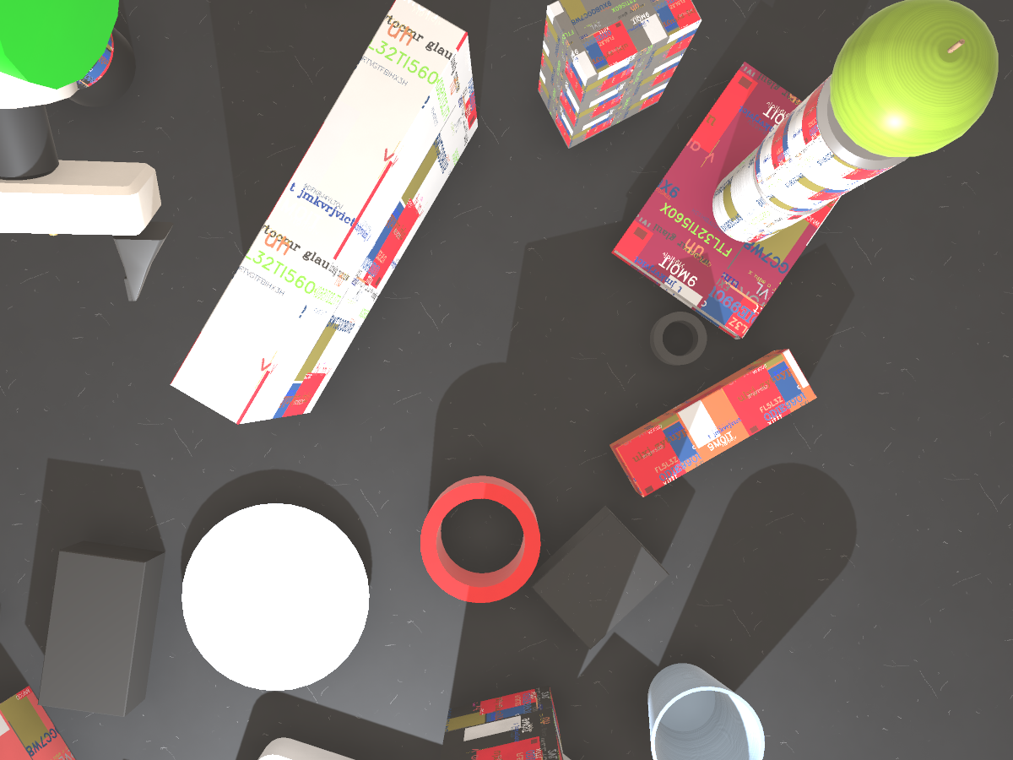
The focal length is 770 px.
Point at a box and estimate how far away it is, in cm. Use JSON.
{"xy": [338, 224], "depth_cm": 51.8}
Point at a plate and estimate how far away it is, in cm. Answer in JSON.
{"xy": [275, 597], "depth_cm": 70.6}
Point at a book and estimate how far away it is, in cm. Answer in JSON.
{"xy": [688, 224], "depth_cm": 68.9}
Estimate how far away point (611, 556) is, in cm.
67.2
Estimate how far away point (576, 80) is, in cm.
57.2
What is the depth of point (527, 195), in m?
0.710
